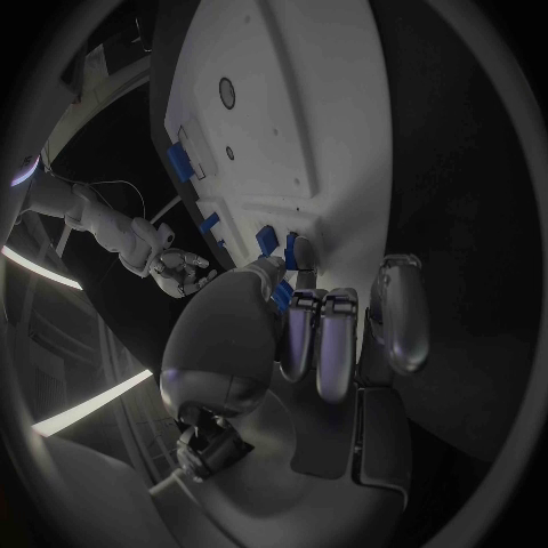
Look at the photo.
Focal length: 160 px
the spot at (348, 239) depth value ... 10.8 centimetres
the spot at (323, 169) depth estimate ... 9.0 centimetres
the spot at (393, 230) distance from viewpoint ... 8.3 centimetres
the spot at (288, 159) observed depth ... 9.4 centimetres
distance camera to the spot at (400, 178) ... 6.3 centimetres
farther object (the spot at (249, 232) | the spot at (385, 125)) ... The spot at (249, 232)
